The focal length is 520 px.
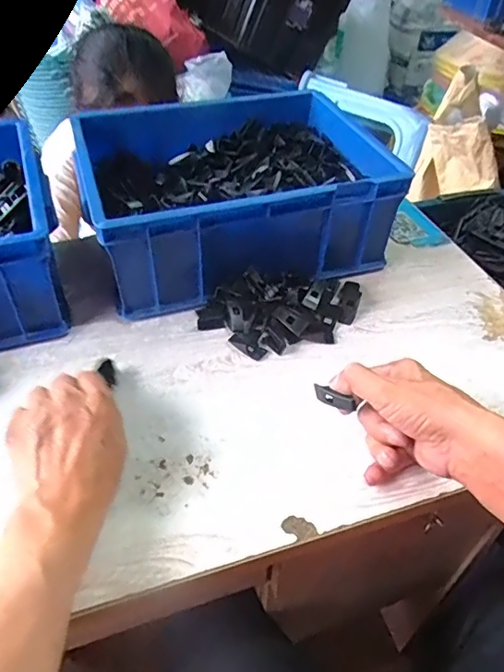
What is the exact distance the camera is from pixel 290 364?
0.52 meters

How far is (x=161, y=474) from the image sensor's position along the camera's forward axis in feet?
1.42

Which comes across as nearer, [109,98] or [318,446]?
[318,446]

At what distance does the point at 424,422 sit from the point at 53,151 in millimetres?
866

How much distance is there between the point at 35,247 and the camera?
46.7cm

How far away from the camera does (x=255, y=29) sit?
6.389ft

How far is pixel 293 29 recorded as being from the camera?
81.33 inches

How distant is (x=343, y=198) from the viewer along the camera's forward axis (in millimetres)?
549

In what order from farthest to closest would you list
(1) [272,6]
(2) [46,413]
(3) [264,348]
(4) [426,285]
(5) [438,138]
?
(1) [272,6] > (5) [438,138] > (4) [426,285] > (3) [264,348] > (2) [46,413]

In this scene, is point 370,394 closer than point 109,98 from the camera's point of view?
Yes

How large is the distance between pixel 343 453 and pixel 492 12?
1.81m

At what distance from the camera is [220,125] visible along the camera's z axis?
2.343ft

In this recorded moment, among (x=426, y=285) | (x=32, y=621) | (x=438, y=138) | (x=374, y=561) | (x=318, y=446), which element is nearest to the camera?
(x=32, y=621)

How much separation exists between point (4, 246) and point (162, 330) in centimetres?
17.5

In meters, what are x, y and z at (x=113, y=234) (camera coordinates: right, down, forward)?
(-0.130, -0.095, 0.481)

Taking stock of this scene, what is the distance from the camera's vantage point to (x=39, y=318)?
1.696ft

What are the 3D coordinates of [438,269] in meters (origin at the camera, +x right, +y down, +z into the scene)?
(0.235, -0.084, 0.649)

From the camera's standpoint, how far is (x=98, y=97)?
2.587ft

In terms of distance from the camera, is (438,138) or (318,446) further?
(438,138)

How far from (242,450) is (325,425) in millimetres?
78

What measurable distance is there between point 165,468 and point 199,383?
0.10 m

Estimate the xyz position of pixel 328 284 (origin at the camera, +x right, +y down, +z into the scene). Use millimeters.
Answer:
(90, -61, 612)
